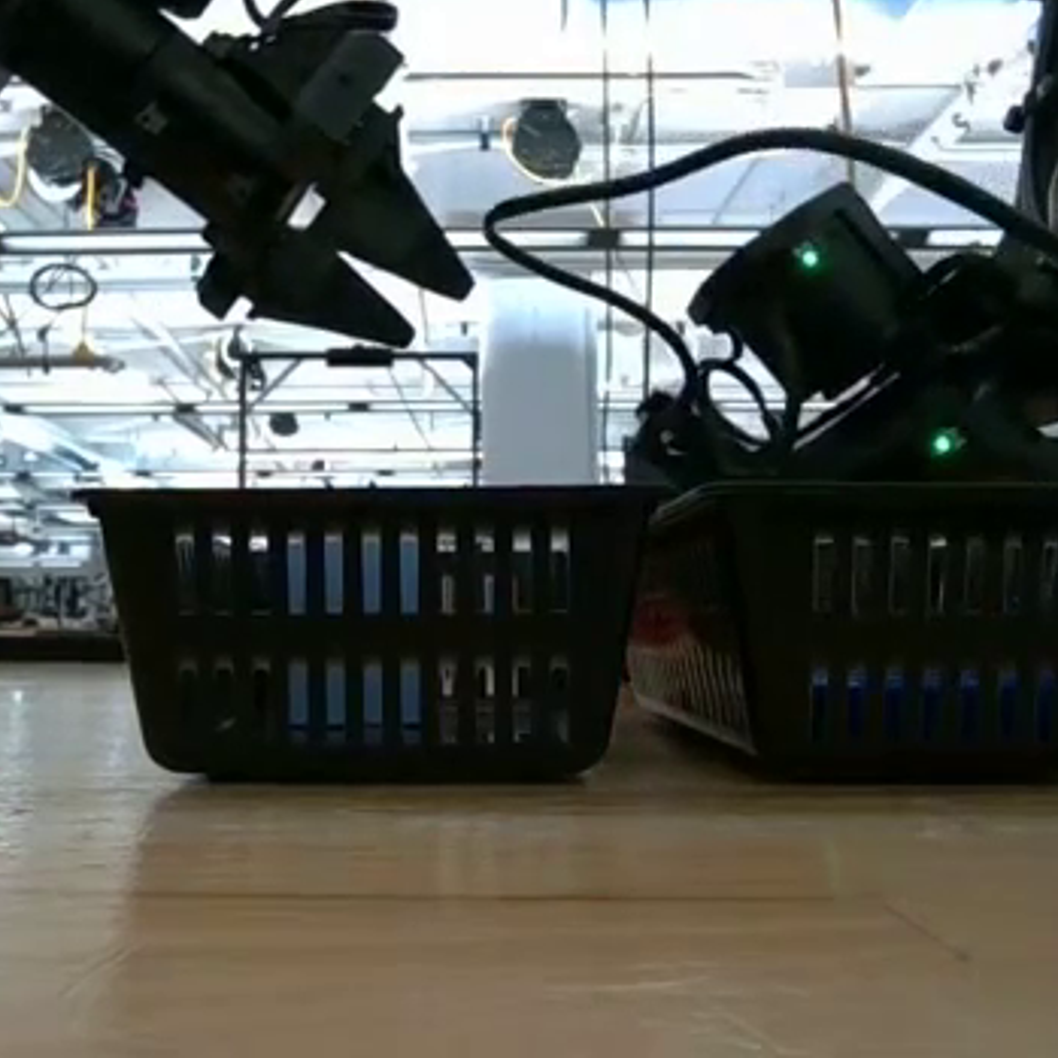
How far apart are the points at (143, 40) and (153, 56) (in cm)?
0.7
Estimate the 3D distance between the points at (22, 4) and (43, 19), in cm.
0.9
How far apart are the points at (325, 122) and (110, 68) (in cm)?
10.7
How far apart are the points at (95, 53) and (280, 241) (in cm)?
11.5
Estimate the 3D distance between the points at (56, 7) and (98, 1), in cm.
1.6
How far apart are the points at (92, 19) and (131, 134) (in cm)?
4.3
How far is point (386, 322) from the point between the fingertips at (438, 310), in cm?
3.5
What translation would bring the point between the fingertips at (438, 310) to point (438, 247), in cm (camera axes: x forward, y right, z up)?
-4.2, 0.0, 1.8
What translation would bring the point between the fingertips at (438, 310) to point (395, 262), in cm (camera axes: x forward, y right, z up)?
-5.1, -1.7, 0.9
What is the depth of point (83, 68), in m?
0.385
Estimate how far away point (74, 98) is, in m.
0.395
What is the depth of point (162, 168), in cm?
40.6
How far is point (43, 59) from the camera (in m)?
0.386
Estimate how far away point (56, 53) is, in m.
0.384
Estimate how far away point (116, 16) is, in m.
0.385
